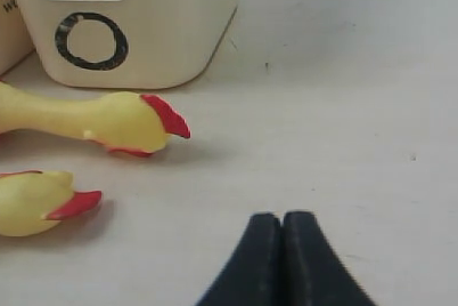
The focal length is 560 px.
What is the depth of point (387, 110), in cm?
46.6
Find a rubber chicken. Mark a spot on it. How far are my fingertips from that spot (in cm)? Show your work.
Where the fingertips would meet: at (280, 252), depth ≈ 12.0 cm
Rubber chicken: at (26, 203), depth ≈ 34.5 cm
Ahead = object depth - fingertip depth = 34.5 - 12.0 = 22.5 cm
Right of the fingertips ≈ -15.5 cm
Down from the fingertips ≈ 2.9 cm
Distance = √(ahead² + right² + down²) = √(22.5² + (-15.5)² + 2.9²) = 27.5 cm
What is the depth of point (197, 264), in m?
0.341
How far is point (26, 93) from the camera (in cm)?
42.8
